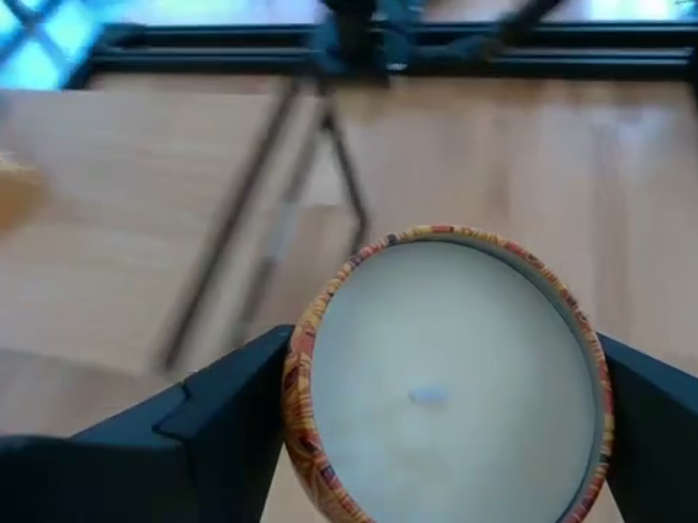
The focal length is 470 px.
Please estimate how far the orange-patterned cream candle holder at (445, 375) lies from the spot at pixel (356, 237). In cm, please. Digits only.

35.7

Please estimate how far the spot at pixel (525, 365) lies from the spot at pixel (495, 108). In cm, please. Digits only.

46.9

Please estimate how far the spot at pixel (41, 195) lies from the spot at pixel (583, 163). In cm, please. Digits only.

43.9

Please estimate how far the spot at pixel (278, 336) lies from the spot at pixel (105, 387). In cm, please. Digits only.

36.6

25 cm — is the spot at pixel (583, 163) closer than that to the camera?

nope

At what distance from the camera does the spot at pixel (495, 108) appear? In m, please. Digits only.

0.493

